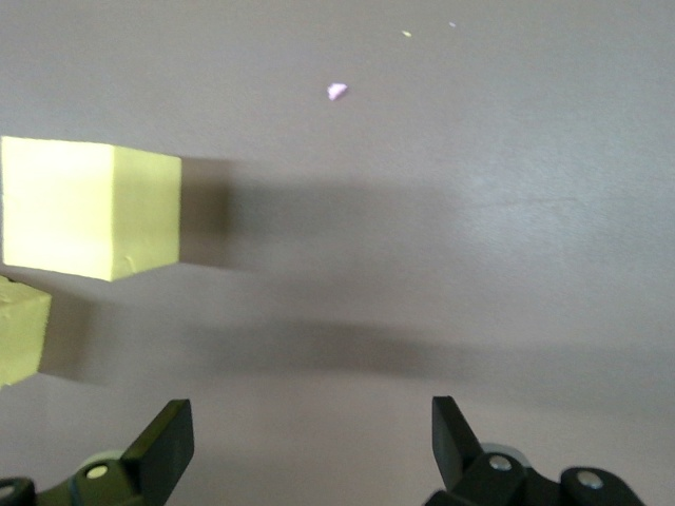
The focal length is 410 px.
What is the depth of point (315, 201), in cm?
23.3
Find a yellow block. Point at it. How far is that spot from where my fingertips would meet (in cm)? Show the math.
Where the fingertips would meet: at (312, 403), depth: about 16.4 cm
Yellow block: at (92, 210), depth: about 19.0 cm
Ahead = object depth - fingertip depth = 19.0 - 16.4 = 2.6 cm
Right of the fingertips: about -10.5 cm
Down from the fingertips: about -8.1 cm
Distance = sqrt(ahead^2 + right^2 + down^2) = sqrt(2.6^2 + (-10.5)^2 + (-8.1)^2) = 13.5 cm
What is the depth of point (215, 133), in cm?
23.8
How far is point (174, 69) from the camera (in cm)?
23.7
